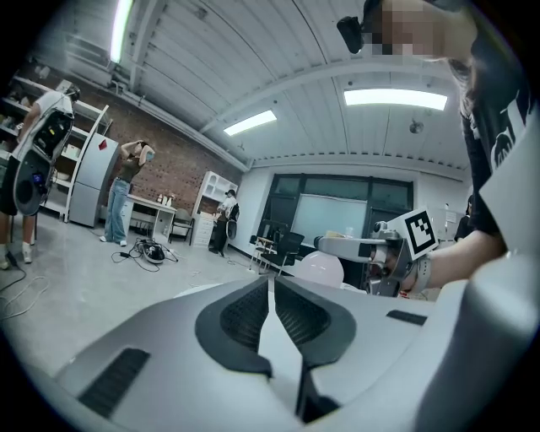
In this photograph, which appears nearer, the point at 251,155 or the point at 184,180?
the point at 184,180

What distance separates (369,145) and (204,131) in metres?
3.593

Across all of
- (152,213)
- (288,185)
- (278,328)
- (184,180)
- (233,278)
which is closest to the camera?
(278,328)

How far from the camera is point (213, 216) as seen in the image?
3349 millimetres

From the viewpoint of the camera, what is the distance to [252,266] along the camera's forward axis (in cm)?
268.8

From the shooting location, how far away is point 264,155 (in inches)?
138.29

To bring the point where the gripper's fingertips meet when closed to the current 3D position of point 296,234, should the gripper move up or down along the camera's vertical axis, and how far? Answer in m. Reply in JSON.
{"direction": "down", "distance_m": 0.304}

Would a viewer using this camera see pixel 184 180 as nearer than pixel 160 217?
No

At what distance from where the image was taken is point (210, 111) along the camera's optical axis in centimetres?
207.9

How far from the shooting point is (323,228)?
9.205ft

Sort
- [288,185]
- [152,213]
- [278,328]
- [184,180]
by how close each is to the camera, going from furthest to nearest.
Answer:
[288,185] > [184,180] > [152,213] > [278,328]

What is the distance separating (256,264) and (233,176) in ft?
9.154

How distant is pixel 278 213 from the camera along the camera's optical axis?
358.9 centimetres

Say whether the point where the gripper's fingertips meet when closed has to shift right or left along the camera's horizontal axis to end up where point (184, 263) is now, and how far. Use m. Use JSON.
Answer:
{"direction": "left", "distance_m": 1.391}

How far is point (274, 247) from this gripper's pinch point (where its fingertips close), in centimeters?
301.5

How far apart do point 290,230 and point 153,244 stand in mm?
2857

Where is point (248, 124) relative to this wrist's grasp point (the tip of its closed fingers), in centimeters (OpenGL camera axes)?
(-40.3, 163.7, -179.4)

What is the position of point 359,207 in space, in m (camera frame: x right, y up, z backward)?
(1.933, 0.177, -2.461)

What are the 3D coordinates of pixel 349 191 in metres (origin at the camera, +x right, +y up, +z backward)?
(1.823, 0.583, -2.671)

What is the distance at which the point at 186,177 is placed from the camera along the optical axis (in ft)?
9.177

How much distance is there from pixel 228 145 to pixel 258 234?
2.757 metres

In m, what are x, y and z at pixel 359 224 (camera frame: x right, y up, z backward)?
(1.882, -0.169, -2.397)

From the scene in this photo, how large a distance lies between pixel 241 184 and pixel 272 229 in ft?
5.883

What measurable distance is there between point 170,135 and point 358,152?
13.802 feet

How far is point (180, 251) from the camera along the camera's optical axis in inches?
83.20

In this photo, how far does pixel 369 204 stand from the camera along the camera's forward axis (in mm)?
2314
